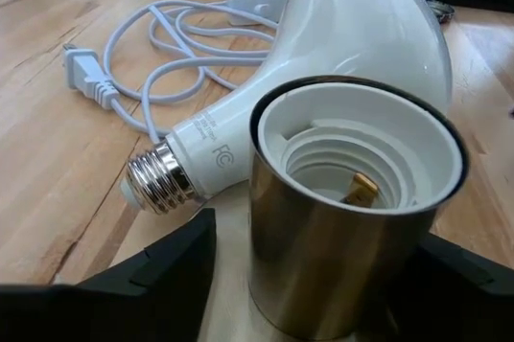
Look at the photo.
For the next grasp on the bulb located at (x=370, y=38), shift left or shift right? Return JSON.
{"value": "right"}

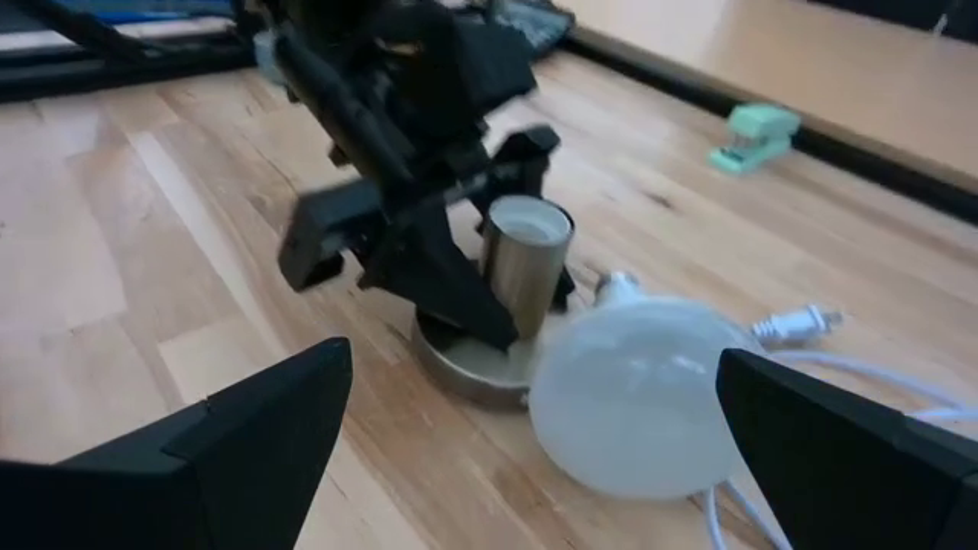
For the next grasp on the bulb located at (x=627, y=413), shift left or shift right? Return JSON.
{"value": "right"}

